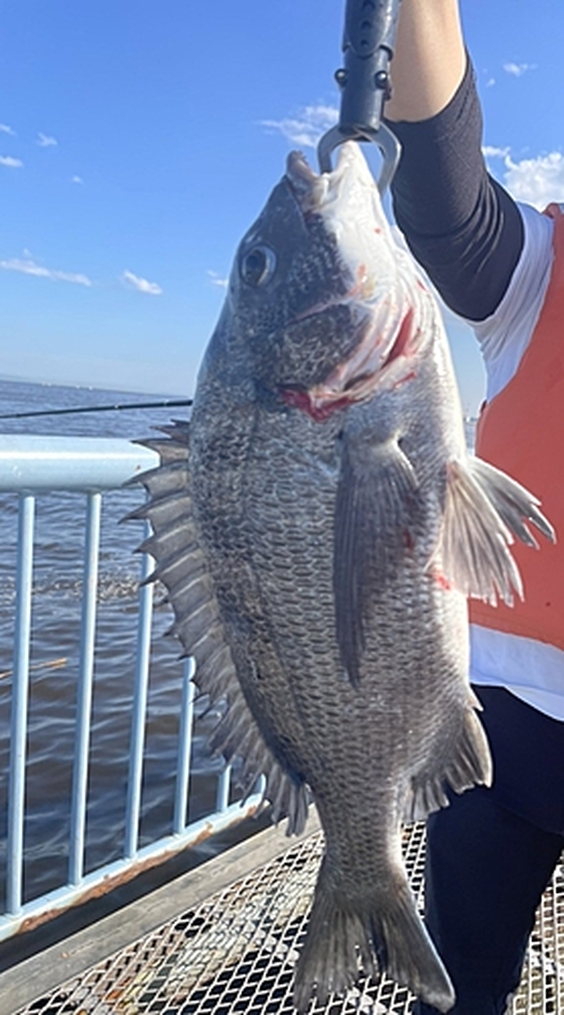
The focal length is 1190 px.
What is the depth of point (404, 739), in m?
1.28
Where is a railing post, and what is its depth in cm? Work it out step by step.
Position in the image: (19, 705)
Edge pixels: (11, 912), (27, 494)
Span in the image = √((27 − 11)² + (912 − 494)²) = 418 px
Real span ≈ 73.0 cm
Depth = focal length × real span / span in the image = 1190 × 73.0 / 418 = 207.8 cm
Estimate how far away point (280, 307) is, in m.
1.30
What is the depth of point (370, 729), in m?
1.28
